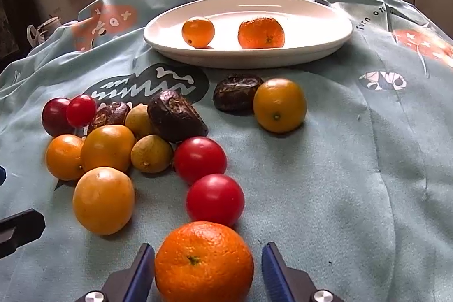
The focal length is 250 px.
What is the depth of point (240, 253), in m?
0.098
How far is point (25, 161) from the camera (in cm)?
20.5
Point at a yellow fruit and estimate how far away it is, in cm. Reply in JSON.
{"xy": [106, 145], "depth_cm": 15.3}
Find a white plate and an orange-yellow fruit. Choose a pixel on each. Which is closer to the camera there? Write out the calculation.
White plate: pixel (317, 30), depth ~ 26.2 cm
Orange-yellow fruit: pixel (203, 264), depth ~ 9.3 cm
Depths: 9.3 < 26.2
Closer to the camera: orange-yellow fruit
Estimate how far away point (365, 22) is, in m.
0.281
